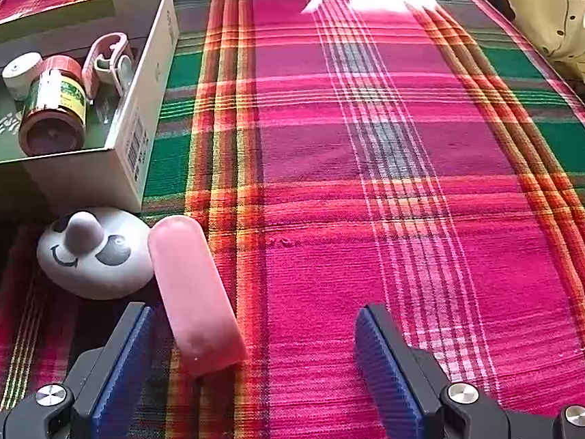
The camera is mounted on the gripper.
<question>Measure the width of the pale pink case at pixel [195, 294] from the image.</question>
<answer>1.8 cm</answer>
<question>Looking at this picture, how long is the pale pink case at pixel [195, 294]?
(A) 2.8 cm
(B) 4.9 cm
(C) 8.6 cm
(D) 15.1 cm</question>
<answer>(B)</answer>
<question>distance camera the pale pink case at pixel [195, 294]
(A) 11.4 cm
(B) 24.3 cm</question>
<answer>(A)</answer>
